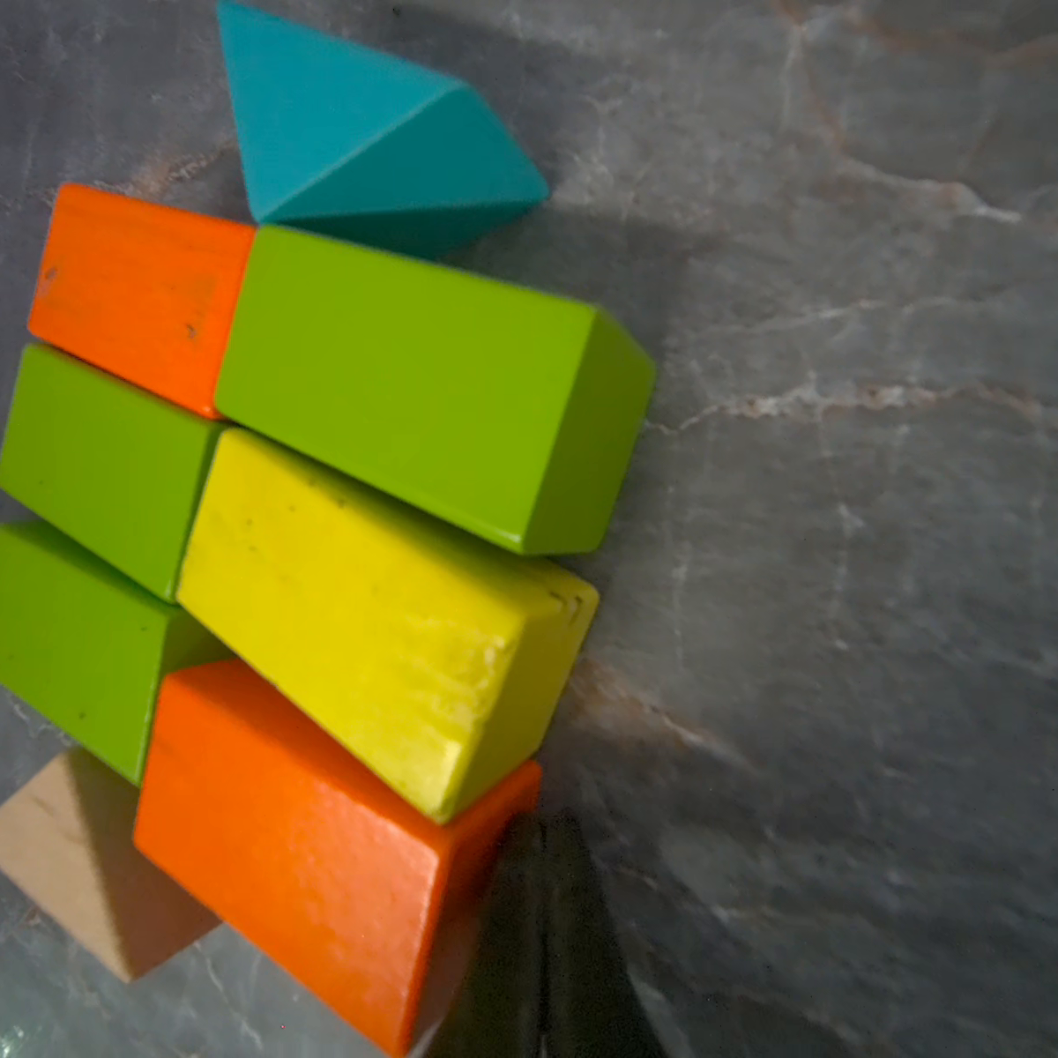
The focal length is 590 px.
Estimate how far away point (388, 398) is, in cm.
8.0
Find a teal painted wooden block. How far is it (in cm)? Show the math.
Position in the image: (383, 160)
Edge pixels: (233, 107), (527, 209)
Size in pixels = sqrt((527 - 233)^2 + (209 - 107)^2) = 311 px
Actual size ≈ 4.9 cm
Distance = focal length * actual size / size in pixels = 590 * 4.9 / 311 = 9.3 cm
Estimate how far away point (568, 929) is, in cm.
6.9
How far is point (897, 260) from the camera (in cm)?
8.3
